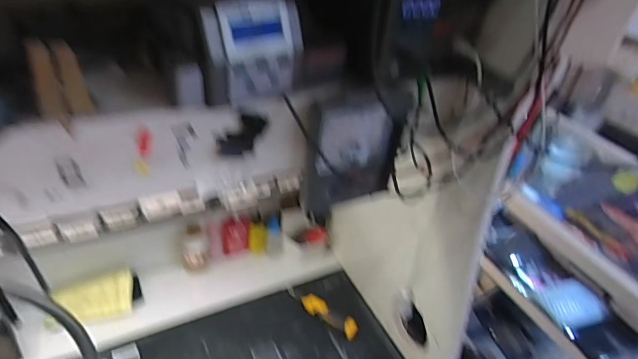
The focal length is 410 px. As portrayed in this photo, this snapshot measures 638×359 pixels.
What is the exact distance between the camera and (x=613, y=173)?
3.256 ft

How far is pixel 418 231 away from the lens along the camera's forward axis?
66.2cm

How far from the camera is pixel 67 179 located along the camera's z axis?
37.0cm

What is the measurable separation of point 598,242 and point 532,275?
0.742ft

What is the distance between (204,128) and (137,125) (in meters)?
0.060

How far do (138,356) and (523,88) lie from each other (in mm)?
732

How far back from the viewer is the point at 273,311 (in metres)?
0.839

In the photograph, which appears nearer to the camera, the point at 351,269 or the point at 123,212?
the point at 123,212

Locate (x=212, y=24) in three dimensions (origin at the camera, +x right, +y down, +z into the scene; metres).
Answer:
(-0.090, -0.130, 0.348)

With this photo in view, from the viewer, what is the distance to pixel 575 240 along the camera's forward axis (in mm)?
693

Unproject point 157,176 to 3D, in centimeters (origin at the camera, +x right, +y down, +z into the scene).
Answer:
(-16.1, -0.3, 41.3)

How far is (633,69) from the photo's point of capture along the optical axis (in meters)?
0.918

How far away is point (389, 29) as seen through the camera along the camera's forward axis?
421 mm

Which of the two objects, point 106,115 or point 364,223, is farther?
point 364,223

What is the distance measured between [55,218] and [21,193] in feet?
0.856

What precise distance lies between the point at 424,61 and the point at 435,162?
0.168 meters

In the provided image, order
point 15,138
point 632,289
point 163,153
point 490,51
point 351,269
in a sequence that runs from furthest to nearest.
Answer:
point 351,269 → point 632,289 → point 490,51 → point 163,153 → point 15,138

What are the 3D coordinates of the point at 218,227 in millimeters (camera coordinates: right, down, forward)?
(-219, 104, 904)

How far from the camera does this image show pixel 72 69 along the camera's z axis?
1.069 ft

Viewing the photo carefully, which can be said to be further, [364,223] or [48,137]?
[364,223]

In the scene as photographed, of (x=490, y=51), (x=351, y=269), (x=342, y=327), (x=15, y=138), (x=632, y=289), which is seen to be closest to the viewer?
(x=15, y=138)

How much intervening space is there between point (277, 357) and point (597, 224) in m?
0.617

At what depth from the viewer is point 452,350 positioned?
2.213ft
